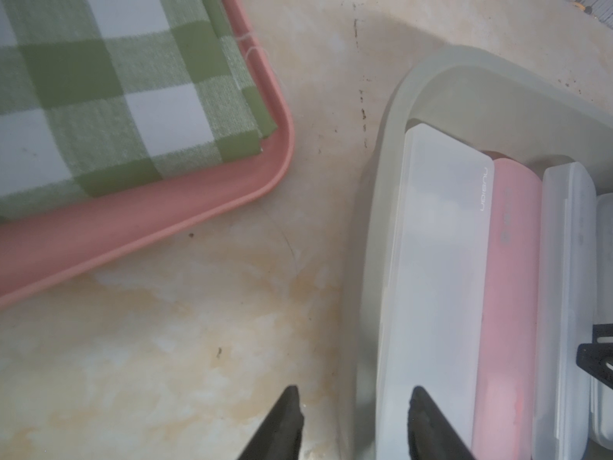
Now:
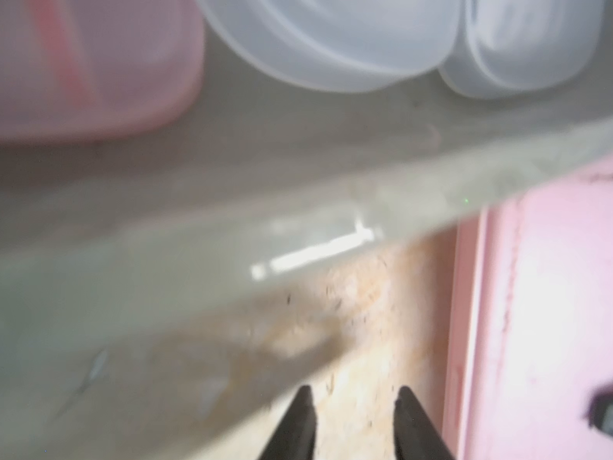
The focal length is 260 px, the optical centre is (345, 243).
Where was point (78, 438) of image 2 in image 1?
out of view
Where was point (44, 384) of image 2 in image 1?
out of view
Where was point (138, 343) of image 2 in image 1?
out of view
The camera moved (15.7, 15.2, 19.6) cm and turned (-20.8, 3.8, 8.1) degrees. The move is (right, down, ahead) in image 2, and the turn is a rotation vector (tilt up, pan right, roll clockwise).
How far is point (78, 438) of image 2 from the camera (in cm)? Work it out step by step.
Match in image 1: out of view, so can't triangulate
Depth ~ 7.2 cm
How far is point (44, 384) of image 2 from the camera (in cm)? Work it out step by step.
Match in image 1: out of view, so can't triangulate
Depth ~ 6.7 cm
